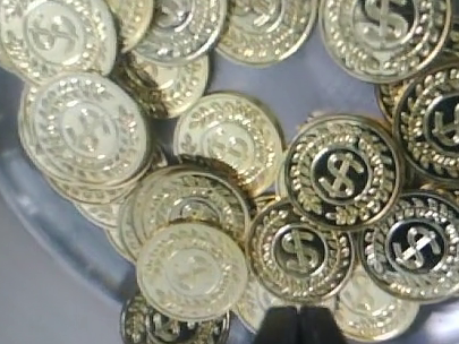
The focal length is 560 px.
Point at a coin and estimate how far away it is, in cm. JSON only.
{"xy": [190, 264], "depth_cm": 16.6}
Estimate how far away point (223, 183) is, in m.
0.162
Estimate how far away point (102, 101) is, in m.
0.154
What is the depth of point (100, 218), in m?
0.169
